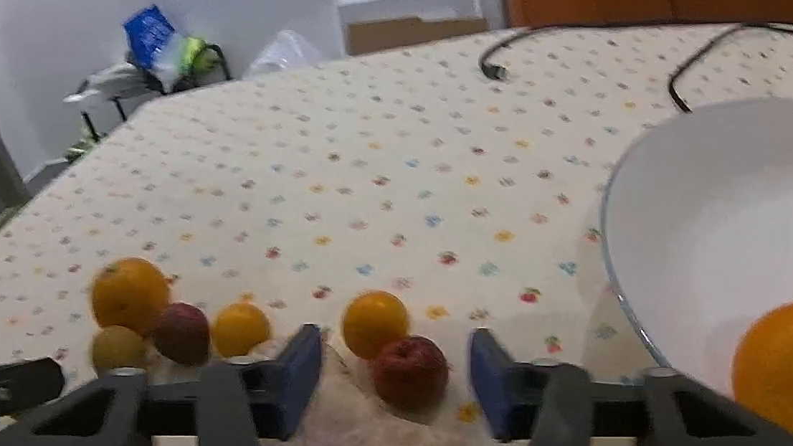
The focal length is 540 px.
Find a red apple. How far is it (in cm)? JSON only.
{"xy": [410, 373], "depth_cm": 16.7}
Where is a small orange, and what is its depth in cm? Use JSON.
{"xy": [374, 325], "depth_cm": 18.6}
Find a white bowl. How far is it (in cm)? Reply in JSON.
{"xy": [738, 181], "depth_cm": 20.5}
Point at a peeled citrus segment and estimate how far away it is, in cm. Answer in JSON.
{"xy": [380, 443], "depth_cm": 14.8}
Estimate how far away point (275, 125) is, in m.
0.400
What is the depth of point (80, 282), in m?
0.279
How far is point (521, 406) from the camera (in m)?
0.089
